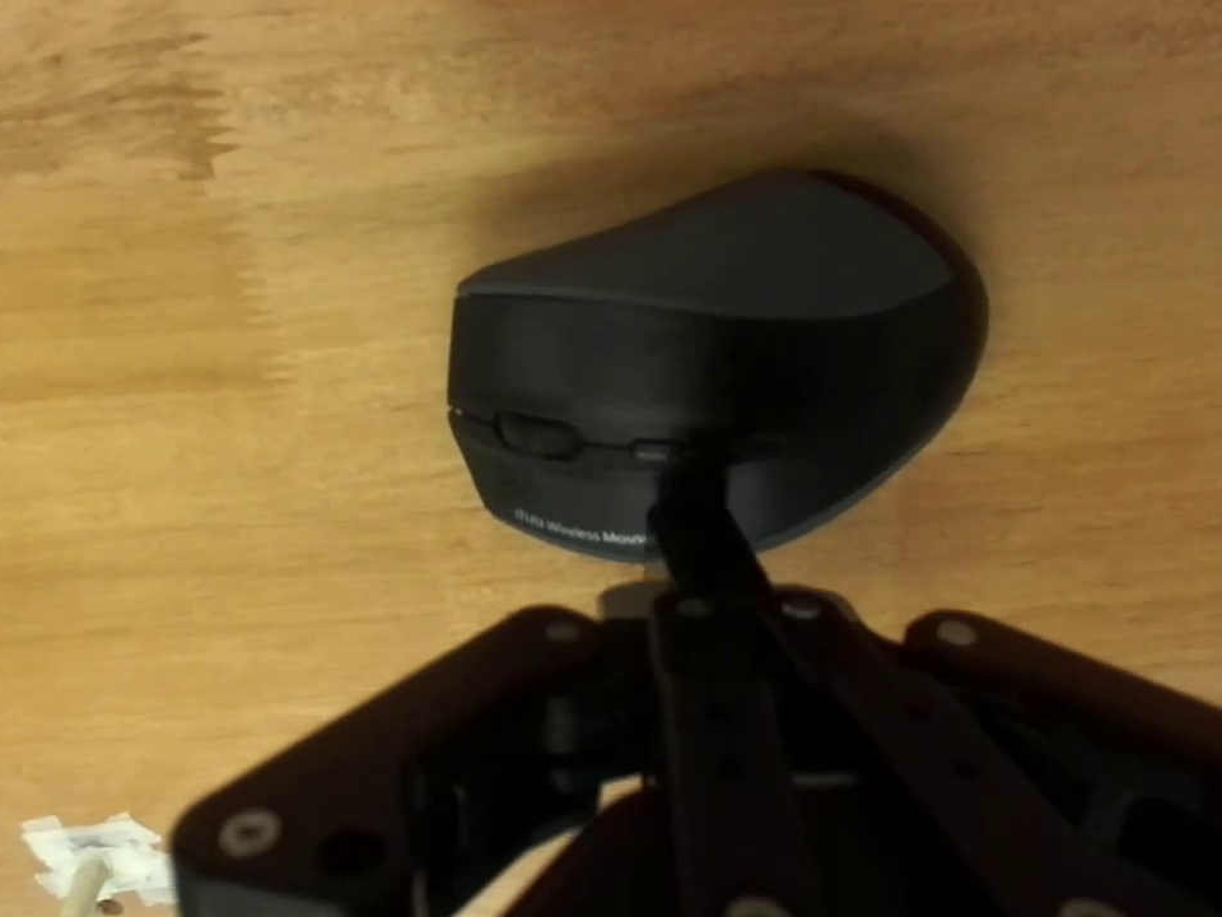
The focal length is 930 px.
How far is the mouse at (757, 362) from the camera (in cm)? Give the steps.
Actual size ≈ 9.8 cm
Edge pixels: (464, 463), (981, 286)
Apparent size = √((981 - 464)² + (463 - 286)²) = 546 px
Distance = focal length · actual size / apparent size = 930 · 9.8 / 546 = 16.7 cm
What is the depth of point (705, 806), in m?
0.081
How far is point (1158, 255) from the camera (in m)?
0.178
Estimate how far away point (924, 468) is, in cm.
20.5
